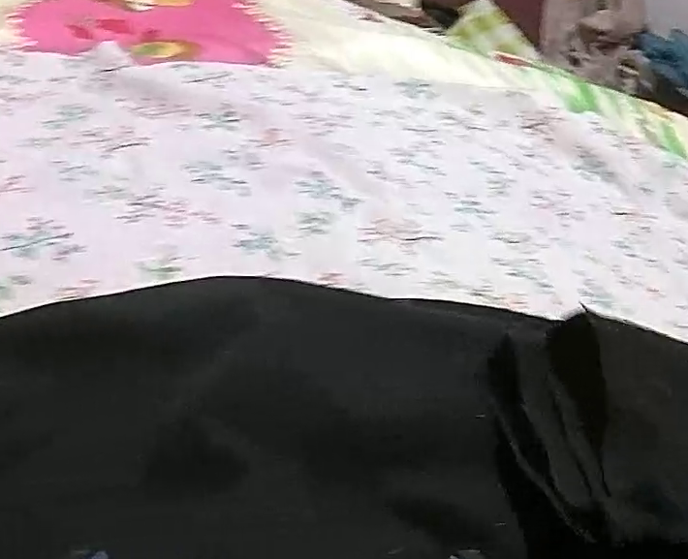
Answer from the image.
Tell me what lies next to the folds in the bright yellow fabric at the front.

The fabric at the front is black, not yellow.

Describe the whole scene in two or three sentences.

Black fabric fills the lower part of the view, with a few folds bunched up on the right. Behind it is a whitish cloth with small flower-like marks, and past that are a cream cloth with a bright pink patch and some green markings. A few blurry items are piled up in the top right corner.

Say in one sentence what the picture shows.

A black piece of fabric lies on a pale sheet with a small floral print, with more colourful cloth behind it.

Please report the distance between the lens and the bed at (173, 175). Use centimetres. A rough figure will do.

It's roughly 46 cm from the lens.

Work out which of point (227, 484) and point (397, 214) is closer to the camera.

Point (227, 484) is closer to the camera.

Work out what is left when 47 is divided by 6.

The remainder is 5, since 6 times 7 is 42.

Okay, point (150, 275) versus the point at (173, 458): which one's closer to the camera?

The point at (173, 458), it seems.

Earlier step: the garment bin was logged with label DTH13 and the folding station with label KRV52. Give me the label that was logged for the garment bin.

The garment bin was logged with the label DTH13.

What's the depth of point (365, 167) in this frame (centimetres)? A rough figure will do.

Close to 56 cm.

